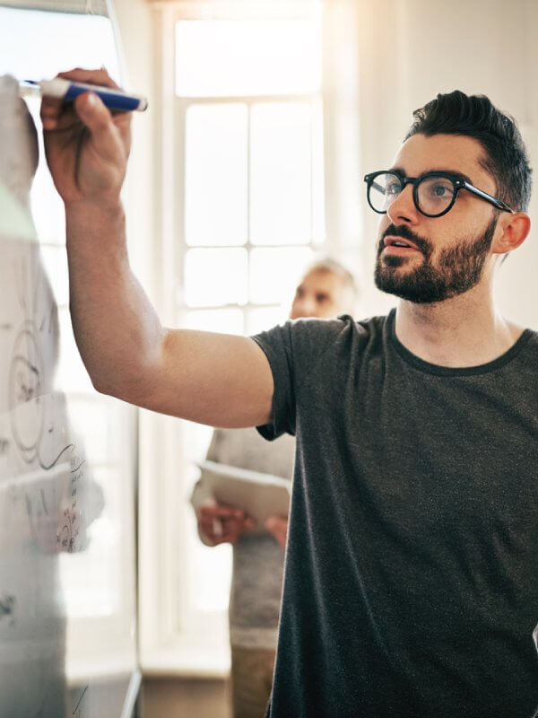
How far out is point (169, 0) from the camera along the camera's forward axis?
2523 mm

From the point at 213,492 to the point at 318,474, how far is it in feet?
2.68

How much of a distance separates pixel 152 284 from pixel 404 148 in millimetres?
1506

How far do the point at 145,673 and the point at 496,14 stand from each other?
2.43 metres

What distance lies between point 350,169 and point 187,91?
70 centimetres

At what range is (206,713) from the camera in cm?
234

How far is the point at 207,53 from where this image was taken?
265 cm

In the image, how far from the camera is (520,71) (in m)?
2.30

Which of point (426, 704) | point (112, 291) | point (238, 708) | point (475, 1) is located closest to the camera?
point (112, 291)

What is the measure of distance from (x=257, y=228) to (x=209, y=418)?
5.74 ft

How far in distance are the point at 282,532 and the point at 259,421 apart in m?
0.76

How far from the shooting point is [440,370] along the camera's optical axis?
1.08 m

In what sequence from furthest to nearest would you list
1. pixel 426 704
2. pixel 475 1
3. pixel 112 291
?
pixel 475 1, pixel 426 704, pixel 112 291

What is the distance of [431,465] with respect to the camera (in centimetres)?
102

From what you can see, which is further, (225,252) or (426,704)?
(225,252)

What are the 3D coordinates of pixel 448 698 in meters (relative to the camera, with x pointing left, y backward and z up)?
(-0.25, -0.97, -0.47)

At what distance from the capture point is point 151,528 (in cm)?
239

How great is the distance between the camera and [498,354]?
1103 mm

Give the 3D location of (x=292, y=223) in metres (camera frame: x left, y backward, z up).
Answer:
(-0.09, -2.67, 0.51)

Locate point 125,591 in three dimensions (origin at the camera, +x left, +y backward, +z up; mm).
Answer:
(330, -1614, -531)

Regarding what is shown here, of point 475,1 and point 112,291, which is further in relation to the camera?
point 475,1

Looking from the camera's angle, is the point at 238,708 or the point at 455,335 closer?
the point at 455,335

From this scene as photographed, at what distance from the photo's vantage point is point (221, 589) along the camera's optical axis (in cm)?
257
